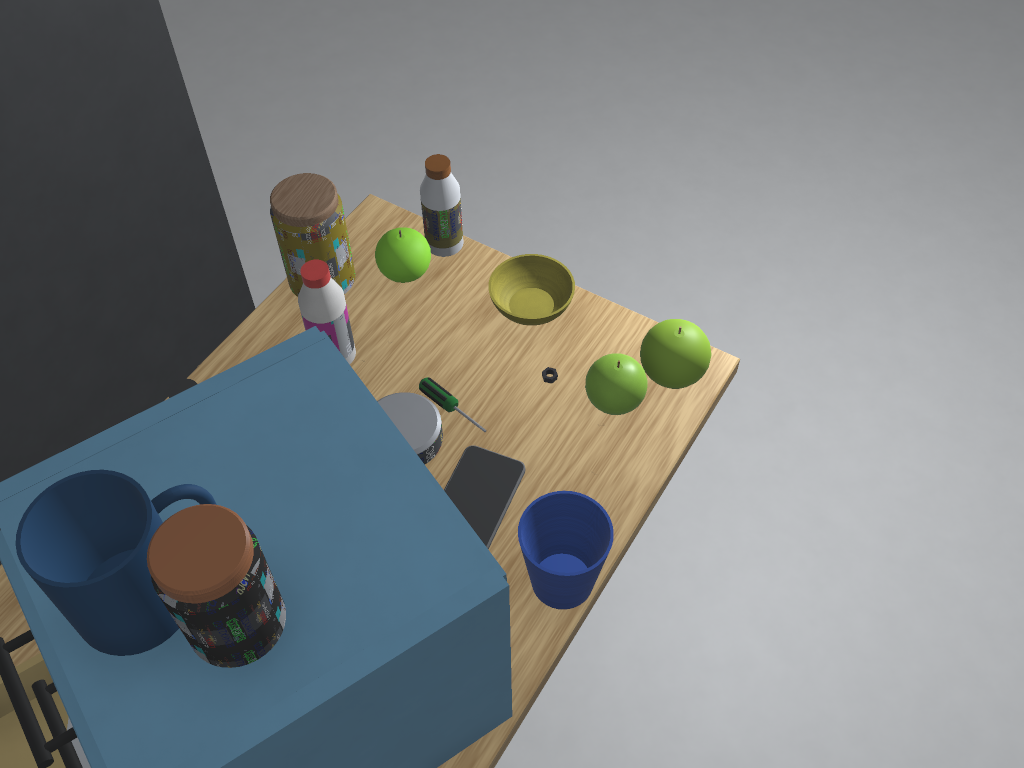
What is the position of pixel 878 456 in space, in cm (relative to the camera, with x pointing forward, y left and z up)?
(209.1, -72.9, -14.4)

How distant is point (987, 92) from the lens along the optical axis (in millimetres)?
2756

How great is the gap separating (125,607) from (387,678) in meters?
0.184

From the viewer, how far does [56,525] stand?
2.297 feet

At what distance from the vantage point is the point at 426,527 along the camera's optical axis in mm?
782

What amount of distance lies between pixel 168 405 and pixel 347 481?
16.8 centimetres

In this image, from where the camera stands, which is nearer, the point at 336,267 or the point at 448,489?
the point at 448,489

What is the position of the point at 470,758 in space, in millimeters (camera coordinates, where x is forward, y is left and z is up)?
(953, 38, -339)

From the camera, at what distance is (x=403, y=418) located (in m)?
1.134

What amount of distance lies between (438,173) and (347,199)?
1366mm

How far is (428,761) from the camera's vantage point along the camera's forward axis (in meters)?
0.921

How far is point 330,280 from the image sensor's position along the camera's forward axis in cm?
113.1

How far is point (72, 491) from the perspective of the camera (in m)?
0.693

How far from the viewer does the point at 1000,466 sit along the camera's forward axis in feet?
6.806

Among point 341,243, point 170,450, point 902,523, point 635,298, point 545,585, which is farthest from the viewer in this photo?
point 635,298

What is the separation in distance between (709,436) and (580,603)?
3.740 ft

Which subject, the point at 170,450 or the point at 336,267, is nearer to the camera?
the point at 170,450
